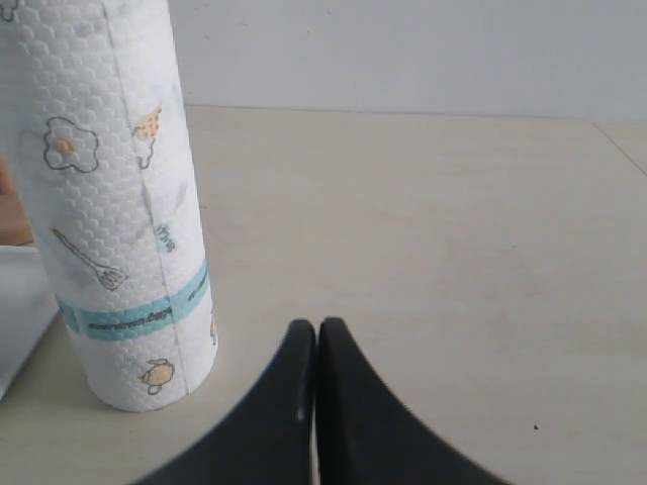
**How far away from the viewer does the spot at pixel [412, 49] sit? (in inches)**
About 24.4 in.

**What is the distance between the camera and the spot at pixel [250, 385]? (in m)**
About 0.311 m.

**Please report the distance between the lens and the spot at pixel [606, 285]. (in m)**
About 0.396 m.

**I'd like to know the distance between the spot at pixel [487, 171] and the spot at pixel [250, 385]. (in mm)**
About 362 mm.

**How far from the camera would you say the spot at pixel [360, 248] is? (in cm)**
About 42.8 cm.

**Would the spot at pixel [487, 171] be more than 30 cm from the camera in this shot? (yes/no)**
Yes.

